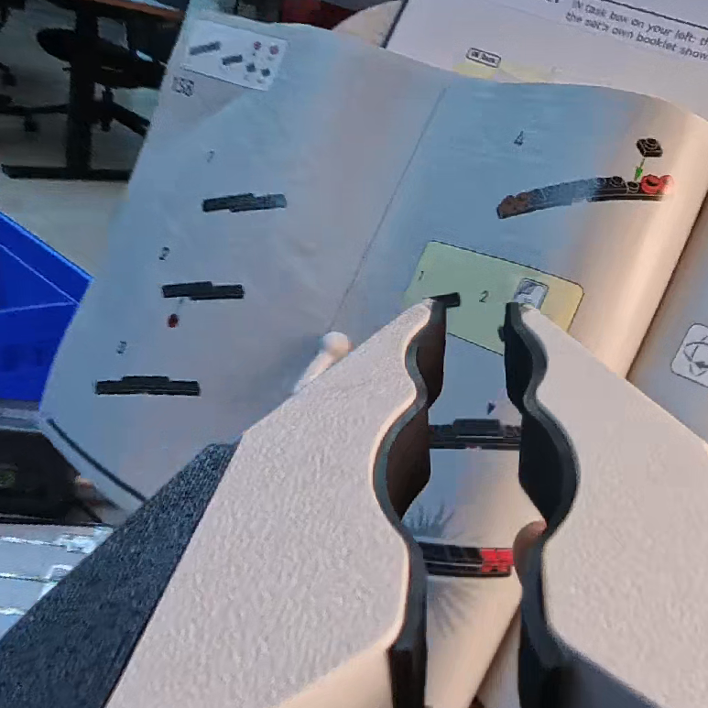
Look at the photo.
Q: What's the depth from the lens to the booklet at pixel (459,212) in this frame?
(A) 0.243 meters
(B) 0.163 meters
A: (A) 0.243 meters
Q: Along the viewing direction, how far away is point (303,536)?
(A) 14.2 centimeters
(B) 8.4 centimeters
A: (B) 8.4 centimeters
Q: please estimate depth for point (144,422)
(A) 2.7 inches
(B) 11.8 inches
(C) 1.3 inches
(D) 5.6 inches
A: (B) 11.8 inches
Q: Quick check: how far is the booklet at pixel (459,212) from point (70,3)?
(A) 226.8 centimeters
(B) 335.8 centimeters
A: (B) 335.8 centimeters
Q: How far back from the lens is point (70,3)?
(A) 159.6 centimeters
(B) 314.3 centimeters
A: (B) 314.3 centimeters
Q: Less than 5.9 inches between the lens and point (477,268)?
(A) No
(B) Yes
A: (A) No
